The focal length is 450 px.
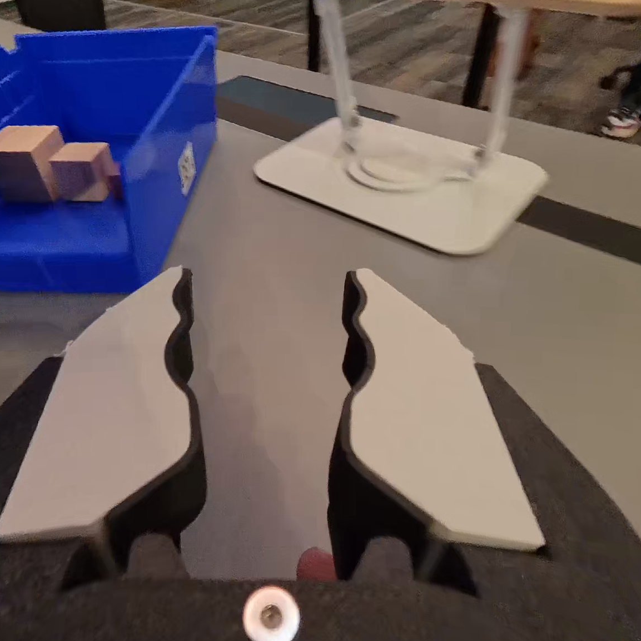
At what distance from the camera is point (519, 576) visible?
2.42 inches

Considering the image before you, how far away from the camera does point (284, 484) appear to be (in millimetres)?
220

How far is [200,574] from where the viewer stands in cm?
19.1

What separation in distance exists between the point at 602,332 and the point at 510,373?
7.1cm

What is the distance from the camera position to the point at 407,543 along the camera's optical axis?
69 millimetres

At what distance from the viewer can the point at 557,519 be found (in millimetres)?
69

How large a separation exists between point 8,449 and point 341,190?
362 millimetres

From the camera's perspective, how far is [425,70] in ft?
8.568

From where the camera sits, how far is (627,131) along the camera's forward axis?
2.026 meters

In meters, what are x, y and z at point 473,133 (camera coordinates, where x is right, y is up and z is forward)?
(0.151, 0.195, 0.481)

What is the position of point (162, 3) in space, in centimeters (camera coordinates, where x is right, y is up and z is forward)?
(-152.0, 299.2, 397.8)

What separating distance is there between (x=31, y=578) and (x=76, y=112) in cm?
54.2

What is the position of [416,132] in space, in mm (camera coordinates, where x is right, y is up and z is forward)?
(94, 197, 475)

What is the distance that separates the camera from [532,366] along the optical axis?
27.5 cm

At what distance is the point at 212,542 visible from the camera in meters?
0.200
